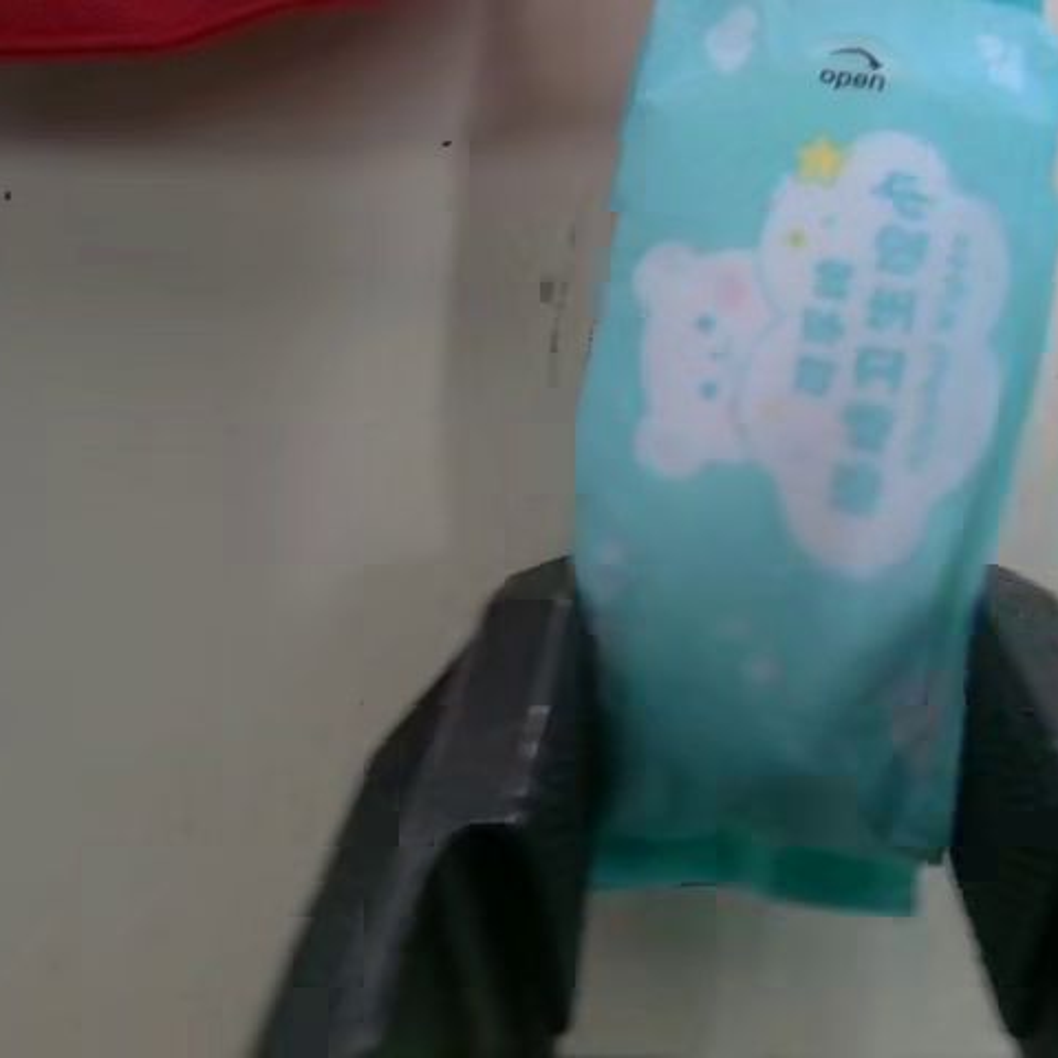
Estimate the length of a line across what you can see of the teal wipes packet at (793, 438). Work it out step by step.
Actual size ≈ 3.8 cm
Opposite edges: (580, 406), (1009, 471)
Size in the image = √((1009 - 580)² + (471 - 406)²) = 434 px
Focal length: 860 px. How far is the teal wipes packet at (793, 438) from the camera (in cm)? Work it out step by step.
Depth = focal length · actual size / size in the image = 860 · 3.8 / 434 = 7.5 cm
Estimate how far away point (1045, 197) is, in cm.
7.8
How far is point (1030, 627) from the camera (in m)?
0.069
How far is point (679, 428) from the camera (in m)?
0.073
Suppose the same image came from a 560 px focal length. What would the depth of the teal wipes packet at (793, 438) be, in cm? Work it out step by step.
Depth = focal length · actual size / size in the image = 560 · 3.8 / 434 = 4.9 cm
